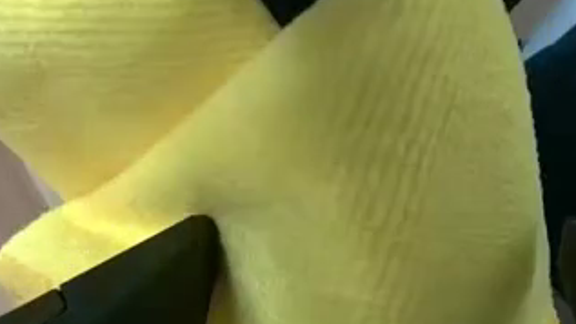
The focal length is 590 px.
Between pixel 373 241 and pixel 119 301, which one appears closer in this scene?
pixel 119 301

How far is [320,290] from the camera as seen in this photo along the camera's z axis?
10.0cm

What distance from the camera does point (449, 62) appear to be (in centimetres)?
9.0

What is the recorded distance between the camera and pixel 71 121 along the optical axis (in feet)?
0.347

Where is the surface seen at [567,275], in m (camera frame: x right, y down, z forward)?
(0.049, 0.020, 0.099)

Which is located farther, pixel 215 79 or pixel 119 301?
pixel 215 79

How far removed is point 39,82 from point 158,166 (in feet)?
0.078

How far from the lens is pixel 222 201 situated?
0.102m

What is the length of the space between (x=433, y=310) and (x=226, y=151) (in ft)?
0.145

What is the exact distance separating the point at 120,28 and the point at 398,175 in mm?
51

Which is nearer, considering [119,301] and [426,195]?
[119,301]

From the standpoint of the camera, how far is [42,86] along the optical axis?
0.102 meters

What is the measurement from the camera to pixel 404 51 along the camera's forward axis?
8.8 cm

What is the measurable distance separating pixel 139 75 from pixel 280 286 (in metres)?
0.043

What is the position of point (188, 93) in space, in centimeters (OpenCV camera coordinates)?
(-1.7, -1.2, 10.2)

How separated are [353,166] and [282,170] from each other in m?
0.012

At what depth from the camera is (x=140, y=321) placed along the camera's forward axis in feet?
0.251

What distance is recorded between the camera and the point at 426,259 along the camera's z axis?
0.318 feet

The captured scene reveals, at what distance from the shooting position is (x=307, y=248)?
0.100m

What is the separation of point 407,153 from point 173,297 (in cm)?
4.1

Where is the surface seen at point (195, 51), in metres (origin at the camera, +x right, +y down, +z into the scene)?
(-0.015, -0.018, 0.098)
